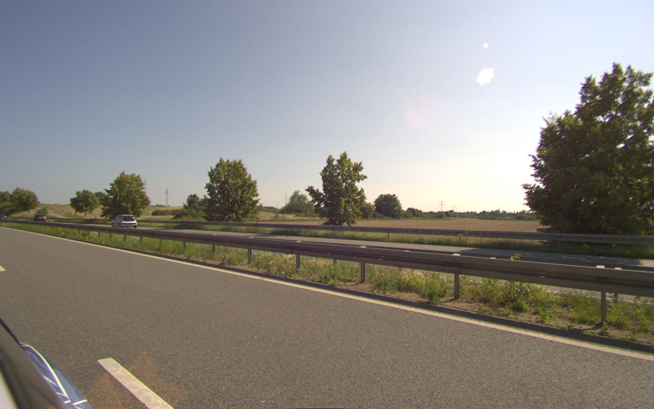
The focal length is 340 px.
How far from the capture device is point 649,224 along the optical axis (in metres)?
14.2

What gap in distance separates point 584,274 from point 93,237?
22.3 metres

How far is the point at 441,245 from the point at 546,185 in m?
6.56

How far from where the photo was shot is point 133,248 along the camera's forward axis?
554 inches

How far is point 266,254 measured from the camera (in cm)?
1214

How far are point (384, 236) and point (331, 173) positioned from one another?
8.21m

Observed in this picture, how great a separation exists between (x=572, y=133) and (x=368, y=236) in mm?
10882

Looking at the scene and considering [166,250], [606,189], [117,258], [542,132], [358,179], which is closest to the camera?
[117,258]

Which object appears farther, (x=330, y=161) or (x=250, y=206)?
(x=250, y=206)

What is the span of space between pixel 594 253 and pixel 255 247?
41.0ft

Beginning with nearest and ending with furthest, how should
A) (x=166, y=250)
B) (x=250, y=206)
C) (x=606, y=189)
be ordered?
(x=166, y=250) → (x=606, y=189) → (x=250, y=206)

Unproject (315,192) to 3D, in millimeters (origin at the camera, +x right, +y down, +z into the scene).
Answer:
(-466, -834, 25543)

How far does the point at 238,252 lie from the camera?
10838 mm

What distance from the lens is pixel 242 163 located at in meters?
36.0

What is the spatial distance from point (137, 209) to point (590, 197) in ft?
194

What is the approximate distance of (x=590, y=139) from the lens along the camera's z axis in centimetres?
1463

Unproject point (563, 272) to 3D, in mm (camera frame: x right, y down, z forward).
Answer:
(3309, 925, 4657)

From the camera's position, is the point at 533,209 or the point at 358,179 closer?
the point at 533,209

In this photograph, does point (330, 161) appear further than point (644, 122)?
Yes

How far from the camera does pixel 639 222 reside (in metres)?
14.1

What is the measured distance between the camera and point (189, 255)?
11756 mm

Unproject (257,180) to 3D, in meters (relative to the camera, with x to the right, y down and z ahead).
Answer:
(-7.08, -2.38, 37.05)

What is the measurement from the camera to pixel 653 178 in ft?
46.6
